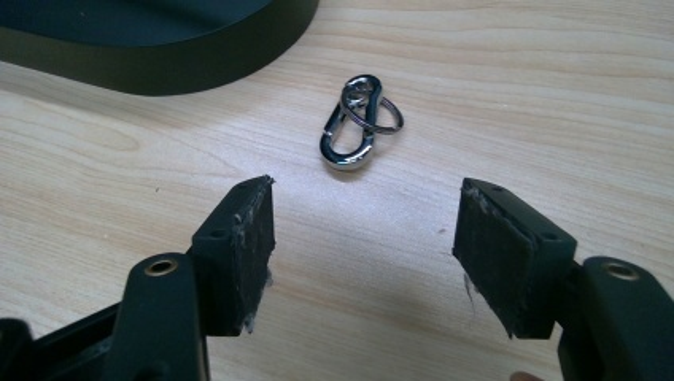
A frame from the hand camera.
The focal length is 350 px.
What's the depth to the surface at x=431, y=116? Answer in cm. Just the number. 15.7
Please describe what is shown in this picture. A silver carabiner clip with a ring attached lies on a light wood-grain surface in front of two black gripper fingers, with part of a dark, rounded tray-like object at the upper left.
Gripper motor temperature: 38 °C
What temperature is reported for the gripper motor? 38 °C
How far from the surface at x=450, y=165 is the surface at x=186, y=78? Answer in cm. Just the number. 12.3
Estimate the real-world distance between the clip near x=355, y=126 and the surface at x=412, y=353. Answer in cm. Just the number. 9.4
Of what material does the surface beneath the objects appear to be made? Wood or wood-effect laminate
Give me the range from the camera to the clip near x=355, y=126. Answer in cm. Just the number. 15.5
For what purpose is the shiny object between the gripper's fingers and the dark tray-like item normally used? Holding keys or clipping items together
